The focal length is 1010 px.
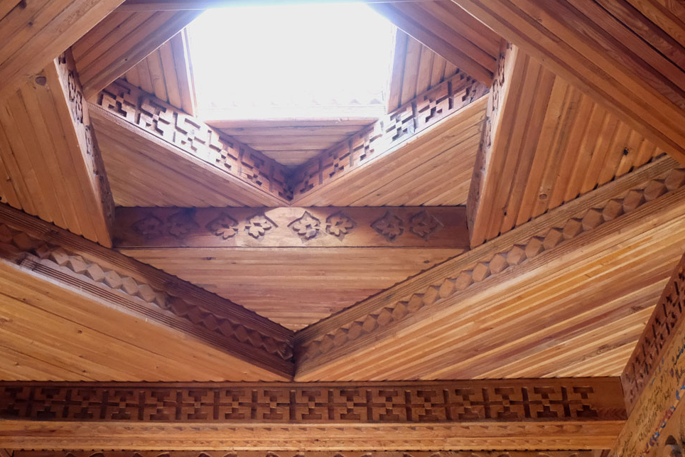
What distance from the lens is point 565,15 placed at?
365 cm

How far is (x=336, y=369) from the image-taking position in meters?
5.93

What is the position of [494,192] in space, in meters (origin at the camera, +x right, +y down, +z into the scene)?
(0.74, -0.18, 4.99)

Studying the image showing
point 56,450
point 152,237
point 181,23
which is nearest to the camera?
point 181,23

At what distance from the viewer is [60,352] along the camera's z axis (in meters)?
5.77

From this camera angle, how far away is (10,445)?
6.23m

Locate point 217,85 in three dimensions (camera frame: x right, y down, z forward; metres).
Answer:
(-0.70, -0.80, 5.55)

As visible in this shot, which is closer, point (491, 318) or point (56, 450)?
point (491, 318)

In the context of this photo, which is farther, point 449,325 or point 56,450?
point 56,450

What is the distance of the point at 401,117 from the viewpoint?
208 inches

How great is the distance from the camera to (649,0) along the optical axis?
3560 millimetres

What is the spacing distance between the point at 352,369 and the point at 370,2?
7.81 feet

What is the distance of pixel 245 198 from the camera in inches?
216

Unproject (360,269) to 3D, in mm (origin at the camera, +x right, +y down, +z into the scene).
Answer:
(97, 224, 5579)

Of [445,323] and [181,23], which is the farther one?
[445,323]

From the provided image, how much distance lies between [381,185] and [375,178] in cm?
8

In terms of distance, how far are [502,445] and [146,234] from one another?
8.42 feet

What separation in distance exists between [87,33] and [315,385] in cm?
271

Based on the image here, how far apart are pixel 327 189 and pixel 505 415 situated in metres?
1.77

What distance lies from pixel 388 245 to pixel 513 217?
2.22 ft

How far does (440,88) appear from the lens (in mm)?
5143

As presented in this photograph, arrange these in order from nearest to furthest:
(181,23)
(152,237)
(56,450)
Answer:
(181,23), (152,237), (56,450)

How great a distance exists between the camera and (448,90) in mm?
5072
